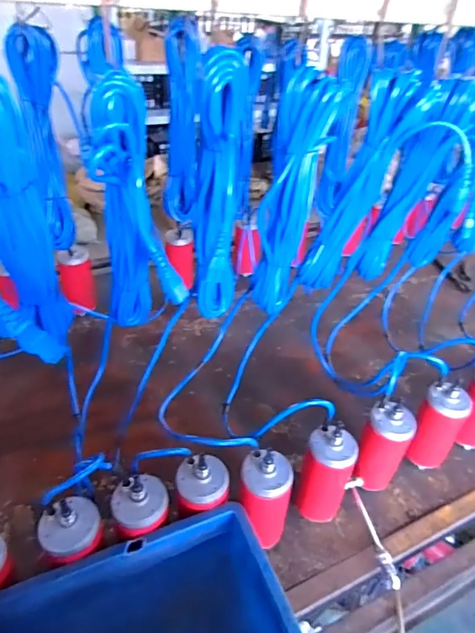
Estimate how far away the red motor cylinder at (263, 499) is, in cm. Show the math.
Endpoints: (267, 449), (267, 549)
Real size: about 15.7 cm
Size in the image = 549 - 449 = 100 px
Focal length: about 440 px
Depth = focal length * real size / size in the image = 440 * 15.7 / 100 = 69.1 cm
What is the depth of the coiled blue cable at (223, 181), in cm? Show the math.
Endpoints: (226, 47), (209, 318)
Real size: about 35.7 cm
Size in the image = sqrt((226 - 209)^2 + (318 - 47)^2) = 272 px
Depth = focal length * real size / size in the image = 440 * 35.7 / 272 = 57.8 cm
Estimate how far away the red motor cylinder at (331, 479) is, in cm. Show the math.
Endpoints: (339, 425), (312, 522)
Real size: about 16.7 cm
Size in the image = sqrt((339 - 312)^2 + (522 - 425)^2) = 101 px
Depth = focal length * real size / size in the image = 440 * 16.7 / 101 = 72.8 cm
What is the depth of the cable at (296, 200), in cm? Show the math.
Endpoints: (321, 72), (254, 300)
Real size: about 35.1 cm
Size in the image = sqrt((321 - 254)^2 + (300 - 72)^2) = 238 px
Depth = focal length * real size / size in the image = 440 * 35.1 / 238 = 64.9 cm
